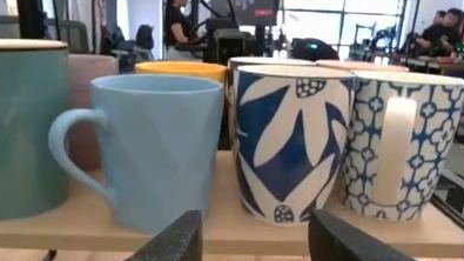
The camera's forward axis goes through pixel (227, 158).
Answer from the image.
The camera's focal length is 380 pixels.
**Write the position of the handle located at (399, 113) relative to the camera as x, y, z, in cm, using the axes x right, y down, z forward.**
(11.5, -2.9, 24.9)

